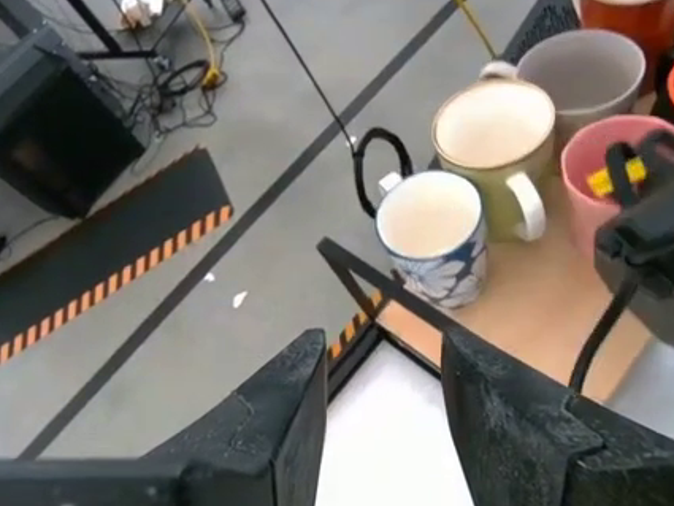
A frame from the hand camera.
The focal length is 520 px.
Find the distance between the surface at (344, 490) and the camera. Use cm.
45.2 cm
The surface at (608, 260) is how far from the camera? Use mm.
227 mm
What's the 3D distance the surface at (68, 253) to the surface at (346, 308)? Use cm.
134.8 cm
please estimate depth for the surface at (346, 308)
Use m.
1.553 m
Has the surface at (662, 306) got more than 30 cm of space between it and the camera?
no
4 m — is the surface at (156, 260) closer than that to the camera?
yes
